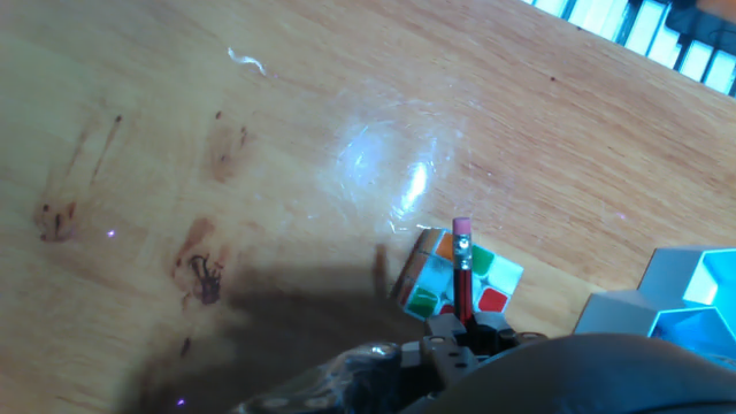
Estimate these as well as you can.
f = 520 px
Can you tell how far point (158, 129) is from the camera? Report lengths in centimetres.
35.2
distance from camera to point (257, 282)? Report lengths in centimetres.
35.4
Can you measure point (189, 312) to point (614, 220)? Report lengths in centimetres.
30.1
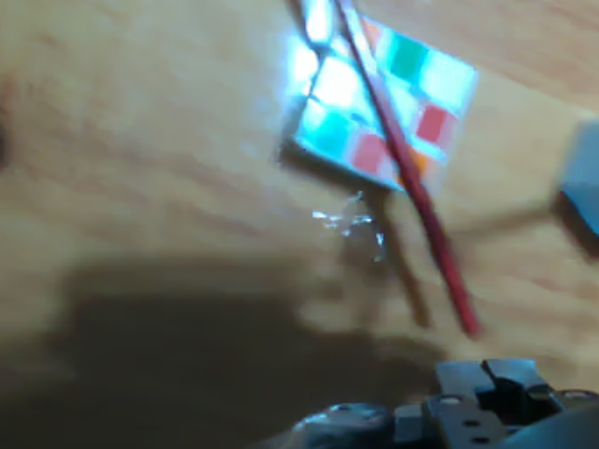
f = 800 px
Can you tell how far point (29, 101) is from the camera? Report lengths in centimetres.
33.9
distance from camera to point (352, 372)? Report lengths in centimetres.
35.9
Can you measure point (474, 349) to point (29, 101)? Report lengths in centimetres.
22.1
